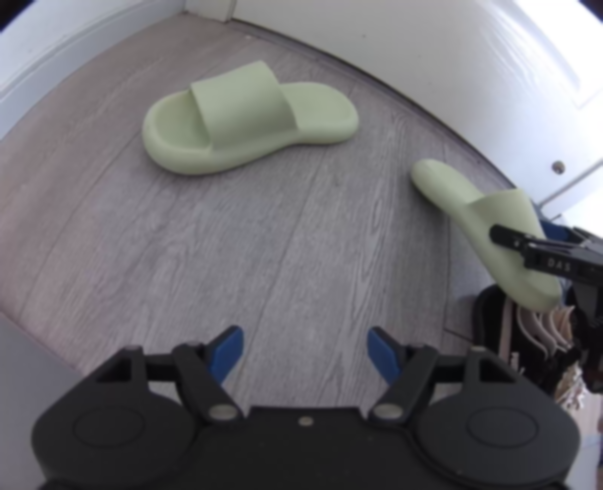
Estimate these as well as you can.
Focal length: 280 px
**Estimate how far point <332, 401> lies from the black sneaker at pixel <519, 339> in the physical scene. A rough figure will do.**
Measured in 3D, the distance from the black sneaker at pixel <519, 339> to point <332, 401> is 227 mm.

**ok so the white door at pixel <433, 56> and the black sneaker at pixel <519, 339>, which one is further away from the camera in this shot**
Of the white door at pixel <433, 56> and the black sneaker at pixel <519, 339>, the one sitting further away is the white door.

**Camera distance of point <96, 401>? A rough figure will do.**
Judging by eye, point <96, 401> is 52 mm from the camera.

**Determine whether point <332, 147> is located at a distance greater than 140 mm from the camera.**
yes

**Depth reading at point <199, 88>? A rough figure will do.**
The z-distance from the camera to point <199, 88> is 223 mm.

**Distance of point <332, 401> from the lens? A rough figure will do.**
Looking through the camera, point <332, 401> is about 233 mm away.

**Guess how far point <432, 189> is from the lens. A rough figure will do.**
Point <432, 189> has a depth from the camera of 325 mm.

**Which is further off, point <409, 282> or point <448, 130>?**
Of the two, point <409, 282> and point <448, 130>, the farther is point <448, 130>.

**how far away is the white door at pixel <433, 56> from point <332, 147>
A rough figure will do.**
The distance separating point <332, 147> and the white door at pixel <433, 56> is roughly 301 mm.

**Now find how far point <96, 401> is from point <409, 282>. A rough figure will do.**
The vector from point <409, 282> to point <96, 401> has a length of 309 mm.

